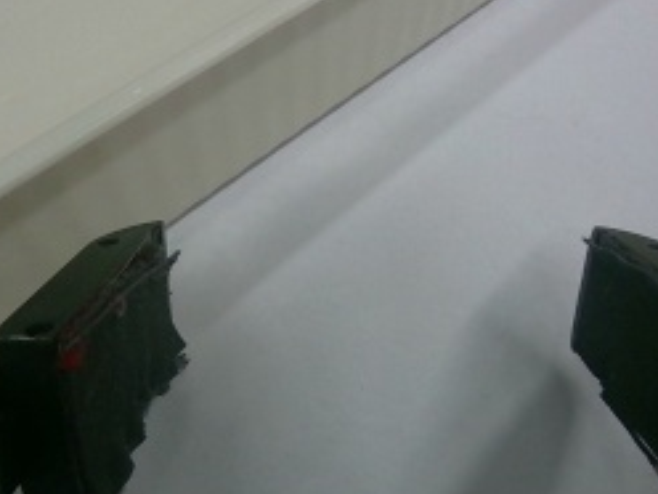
From the camera's point of view, is the spot at 51,62 more than 0.2 meters away?
a: No b: Yes
a
From the camera's point of view, is the spot at 500,86 more than 0.33 meters away?
a: No b: Yes
a
From the camera's point of view, is the spot at 486,442 more than 0.15 meters away?
a: No b: Yes
a
